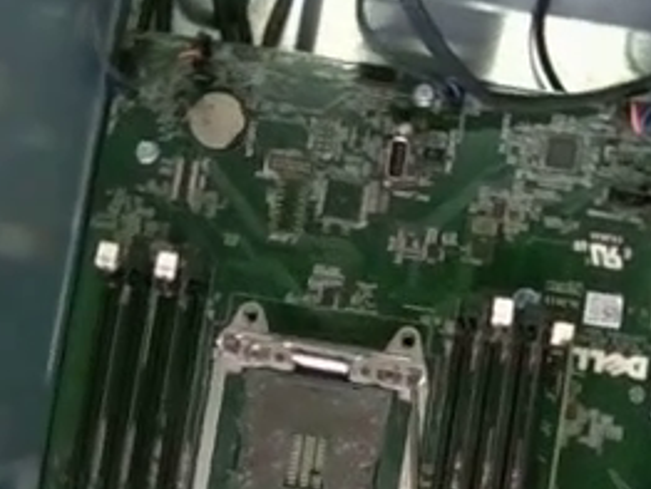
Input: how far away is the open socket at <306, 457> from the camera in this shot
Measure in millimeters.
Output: 340mm
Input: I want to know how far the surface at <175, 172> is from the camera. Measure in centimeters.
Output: 35cm
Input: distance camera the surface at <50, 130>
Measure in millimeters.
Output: 307mm
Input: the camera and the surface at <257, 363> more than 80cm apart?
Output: no
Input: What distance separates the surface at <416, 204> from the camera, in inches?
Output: 14in
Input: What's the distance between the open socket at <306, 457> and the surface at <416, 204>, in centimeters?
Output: 10cm
